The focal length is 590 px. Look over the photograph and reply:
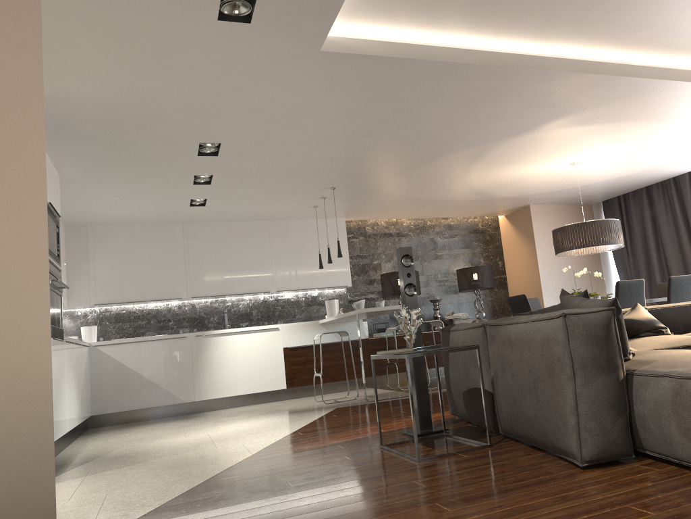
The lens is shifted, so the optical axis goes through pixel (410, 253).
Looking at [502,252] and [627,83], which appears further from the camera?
[502,252]

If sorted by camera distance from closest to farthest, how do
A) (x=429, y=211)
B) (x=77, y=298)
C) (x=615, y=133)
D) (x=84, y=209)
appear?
(x=615, y=133), (x=84, y=209), (x=77, y=298), (x=429, y=211)

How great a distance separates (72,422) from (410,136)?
4.14 meters

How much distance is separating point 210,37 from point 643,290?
4711mm

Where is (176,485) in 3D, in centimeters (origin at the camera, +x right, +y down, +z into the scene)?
(-126, 125, 319)

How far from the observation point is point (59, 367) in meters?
5.00

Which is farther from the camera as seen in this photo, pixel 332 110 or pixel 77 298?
pixel 77 298

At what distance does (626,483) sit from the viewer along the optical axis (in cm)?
229

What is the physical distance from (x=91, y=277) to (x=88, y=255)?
29cm

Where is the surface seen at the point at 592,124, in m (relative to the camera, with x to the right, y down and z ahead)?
(1.78, -1.27, 5.83)

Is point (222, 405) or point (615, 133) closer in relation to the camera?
point (615, 133)

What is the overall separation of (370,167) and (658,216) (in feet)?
16.6

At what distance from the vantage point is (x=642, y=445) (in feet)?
8.61

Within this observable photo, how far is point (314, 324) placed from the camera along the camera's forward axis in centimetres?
811

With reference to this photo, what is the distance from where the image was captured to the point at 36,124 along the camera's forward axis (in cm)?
224

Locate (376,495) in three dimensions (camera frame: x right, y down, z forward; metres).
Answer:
(-0.15, 1.03, 2.54)

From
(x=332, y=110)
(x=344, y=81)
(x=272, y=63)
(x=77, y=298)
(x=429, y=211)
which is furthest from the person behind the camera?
(x=429, y=211)

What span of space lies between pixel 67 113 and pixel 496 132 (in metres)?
3.63

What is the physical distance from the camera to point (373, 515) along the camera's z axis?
2.25 metres

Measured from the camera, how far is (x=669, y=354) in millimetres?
2867

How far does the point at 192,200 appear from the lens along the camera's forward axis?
280 inches

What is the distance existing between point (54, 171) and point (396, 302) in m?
5.24

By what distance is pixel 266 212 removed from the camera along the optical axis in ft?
26.2
